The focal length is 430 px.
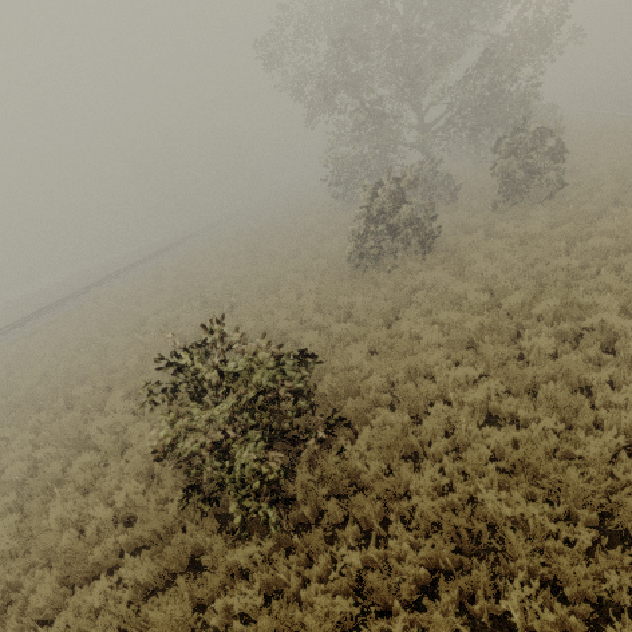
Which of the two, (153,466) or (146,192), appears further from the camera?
(146,192)

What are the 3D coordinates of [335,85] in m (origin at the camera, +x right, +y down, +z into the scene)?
(0.98, -11.23, 22.43)

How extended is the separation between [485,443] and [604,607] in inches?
99.7

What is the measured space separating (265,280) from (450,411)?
479 inches

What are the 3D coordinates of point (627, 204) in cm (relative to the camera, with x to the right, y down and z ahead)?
(1021, -359, 1442)

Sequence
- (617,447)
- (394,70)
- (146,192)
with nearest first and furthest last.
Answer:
(617,447), (394,70), (146,192)

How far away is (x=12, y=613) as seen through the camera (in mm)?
6009

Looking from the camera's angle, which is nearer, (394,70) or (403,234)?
(403,234)

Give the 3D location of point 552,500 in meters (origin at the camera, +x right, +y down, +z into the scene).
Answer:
(3.01, 2.35, 5.21)

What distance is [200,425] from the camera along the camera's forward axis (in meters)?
5.69

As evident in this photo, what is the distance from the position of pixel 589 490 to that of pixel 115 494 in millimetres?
7664

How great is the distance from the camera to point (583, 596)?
13.7 feet

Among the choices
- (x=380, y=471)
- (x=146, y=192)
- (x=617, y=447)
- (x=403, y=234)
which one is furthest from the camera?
(x=146, y=192)

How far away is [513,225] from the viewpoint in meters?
15.8

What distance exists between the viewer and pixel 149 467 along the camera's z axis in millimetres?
8694

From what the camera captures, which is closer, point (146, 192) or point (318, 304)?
point (318, 304)

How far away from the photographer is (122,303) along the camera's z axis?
25.8 m

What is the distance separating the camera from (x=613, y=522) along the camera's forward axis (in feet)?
15.0

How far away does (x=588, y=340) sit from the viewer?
7918 millimetres

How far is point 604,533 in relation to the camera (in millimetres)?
4750
